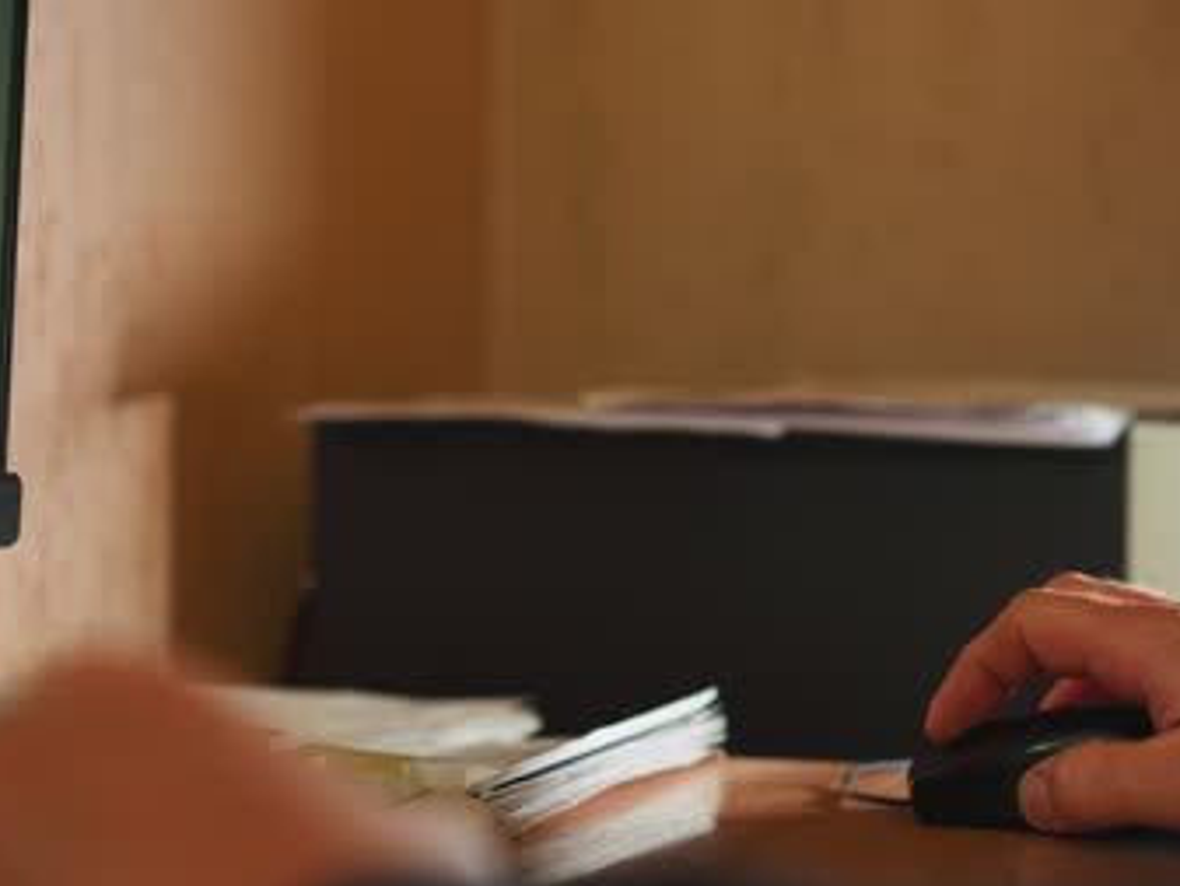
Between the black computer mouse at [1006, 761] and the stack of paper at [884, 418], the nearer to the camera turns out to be the black computer mouse.
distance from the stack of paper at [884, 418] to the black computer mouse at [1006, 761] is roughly 0.34 m
